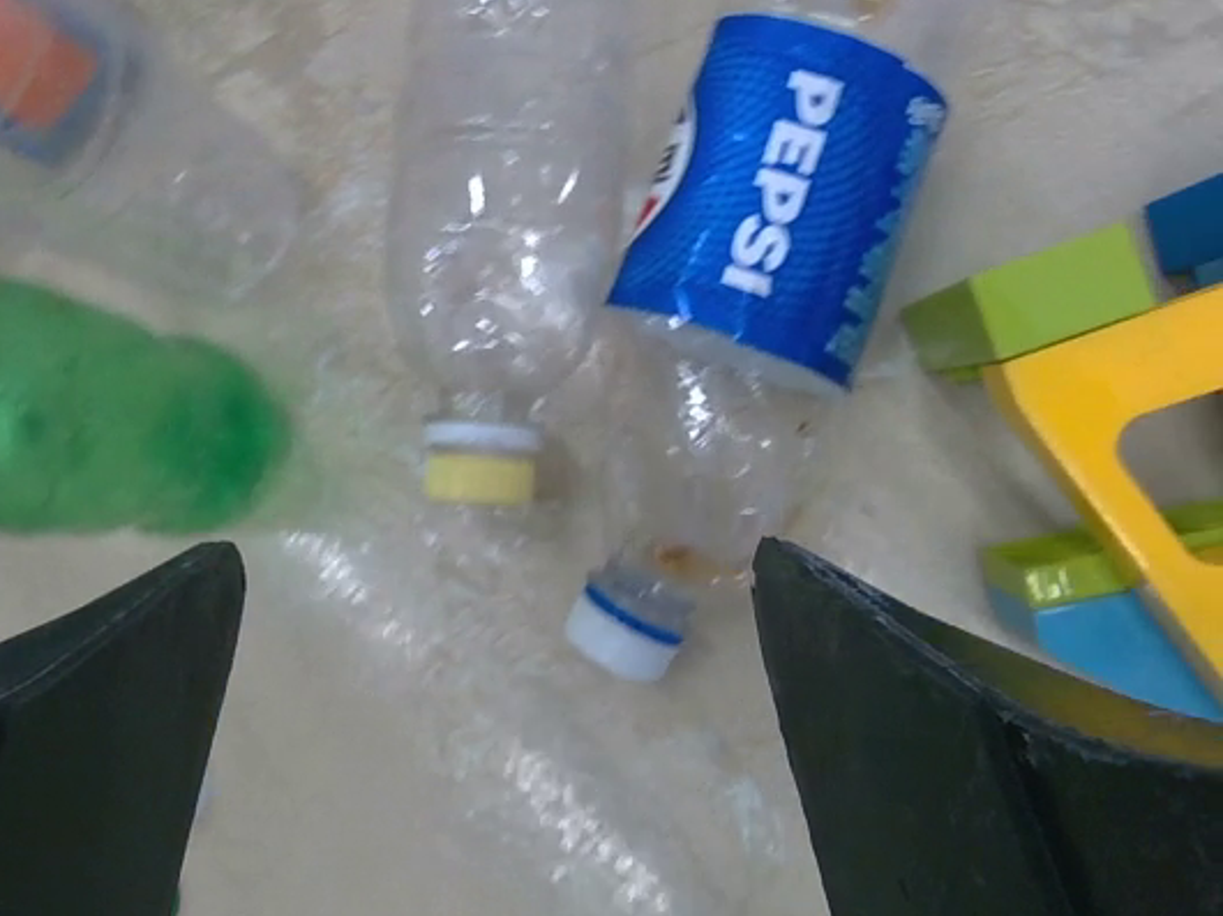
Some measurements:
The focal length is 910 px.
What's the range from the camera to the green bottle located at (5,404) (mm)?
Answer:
About 184 mm
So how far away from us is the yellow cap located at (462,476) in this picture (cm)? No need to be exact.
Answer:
About 23 cm
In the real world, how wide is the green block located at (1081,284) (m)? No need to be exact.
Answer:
About 0.02 m
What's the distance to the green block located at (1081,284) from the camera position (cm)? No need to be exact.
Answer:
About 19 cm
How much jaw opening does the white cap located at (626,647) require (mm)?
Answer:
About 16 mm
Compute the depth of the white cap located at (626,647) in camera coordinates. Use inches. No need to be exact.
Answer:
About 9 in
